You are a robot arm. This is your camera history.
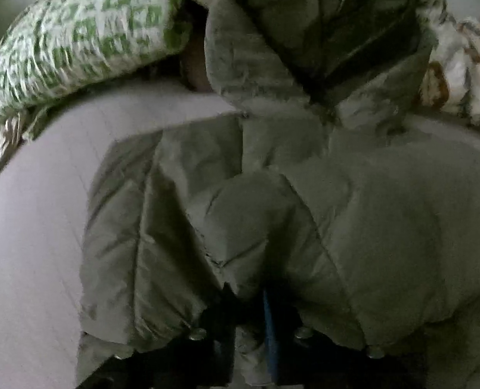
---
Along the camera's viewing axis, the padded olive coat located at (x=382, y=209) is 0.13 meters out.
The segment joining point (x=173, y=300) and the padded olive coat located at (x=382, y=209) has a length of 0.14 meters.
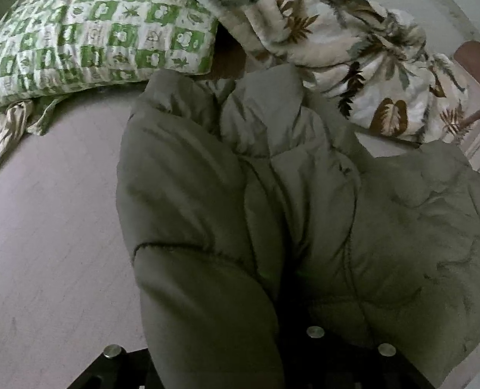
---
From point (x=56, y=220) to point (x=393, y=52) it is 0.82 meters.
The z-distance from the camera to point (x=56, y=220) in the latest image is 0.25 meters.
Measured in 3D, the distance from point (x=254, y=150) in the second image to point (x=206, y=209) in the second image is 0.06 meters.
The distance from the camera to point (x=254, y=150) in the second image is 0.14 meters.
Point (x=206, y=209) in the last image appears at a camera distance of 0.10 meters.
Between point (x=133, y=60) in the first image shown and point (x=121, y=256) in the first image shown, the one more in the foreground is point (x=121, y=256) in the first image shown.
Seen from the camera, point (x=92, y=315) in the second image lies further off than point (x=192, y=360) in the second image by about 0.14 meters.
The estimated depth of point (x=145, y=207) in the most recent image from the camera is 0.09 meters.
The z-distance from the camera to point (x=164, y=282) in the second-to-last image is 0.12 meters.
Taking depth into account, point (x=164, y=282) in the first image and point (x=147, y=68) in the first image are 0.42 meters apart.
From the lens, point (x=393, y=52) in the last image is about 0.47 meters away.
